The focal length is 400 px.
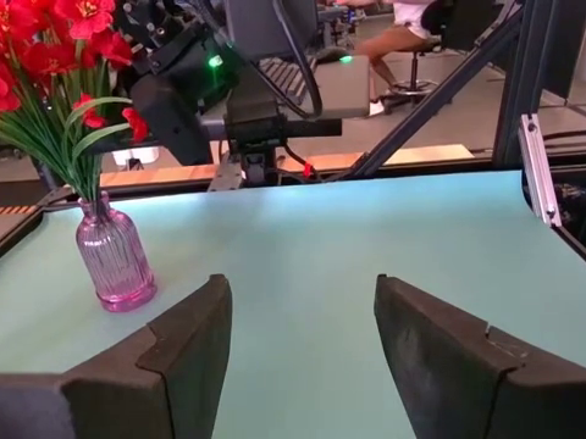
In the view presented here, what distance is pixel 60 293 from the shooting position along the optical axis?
0.463 metres

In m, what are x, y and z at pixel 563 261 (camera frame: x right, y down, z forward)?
(0.291, 0.045, 0.440)

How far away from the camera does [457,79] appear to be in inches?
21.21

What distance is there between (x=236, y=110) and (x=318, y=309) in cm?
29.6

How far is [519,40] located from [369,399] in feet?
1.554

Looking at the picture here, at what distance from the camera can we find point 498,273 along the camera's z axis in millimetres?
432

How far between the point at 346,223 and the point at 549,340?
0.857 ft

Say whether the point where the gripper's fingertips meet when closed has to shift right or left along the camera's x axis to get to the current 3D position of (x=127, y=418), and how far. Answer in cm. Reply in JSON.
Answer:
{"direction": "left", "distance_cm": 2.3}

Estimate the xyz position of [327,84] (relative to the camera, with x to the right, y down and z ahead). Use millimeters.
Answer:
(87, -344, 1017)

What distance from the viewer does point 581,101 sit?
3.558m

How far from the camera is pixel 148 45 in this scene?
29.5 cm

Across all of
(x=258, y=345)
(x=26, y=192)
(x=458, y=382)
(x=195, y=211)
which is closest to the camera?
(x=458, y=382)

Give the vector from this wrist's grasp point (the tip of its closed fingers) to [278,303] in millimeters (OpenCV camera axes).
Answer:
(-19, 68, 309)

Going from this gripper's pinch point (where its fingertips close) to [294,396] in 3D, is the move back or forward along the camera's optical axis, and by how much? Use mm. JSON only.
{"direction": "forward", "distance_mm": 213}

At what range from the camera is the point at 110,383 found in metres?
0.041

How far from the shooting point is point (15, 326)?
1.372ft

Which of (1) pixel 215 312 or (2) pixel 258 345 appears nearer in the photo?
(1) pixel 215 312

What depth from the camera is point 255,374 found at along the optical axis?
0.343m

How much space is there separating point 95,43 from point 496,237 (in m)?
0.466

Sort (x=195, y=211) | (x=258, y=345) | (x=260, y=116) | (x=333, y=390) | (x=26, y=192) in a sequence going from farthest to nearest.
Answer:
(x=26, y=192), (x=195, y=211), (x=260, y=116), (x=258, y=345), (x=333, y=390)

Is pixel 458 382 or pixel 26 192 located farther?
pixel 26 192

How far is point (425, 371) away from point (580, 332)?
363 mm

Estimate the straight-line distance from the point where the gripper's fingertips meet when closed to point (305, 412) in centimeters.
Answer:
23.9

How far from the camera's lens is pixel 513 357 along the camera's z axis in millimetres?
64

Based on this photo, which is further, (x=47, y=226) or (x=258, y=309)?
(x=47, y=226)

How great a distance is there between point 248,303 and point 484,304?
0.236 metres

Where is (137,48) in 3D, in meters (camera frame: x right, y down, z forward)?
(-0.121, -0.133, 0.298)
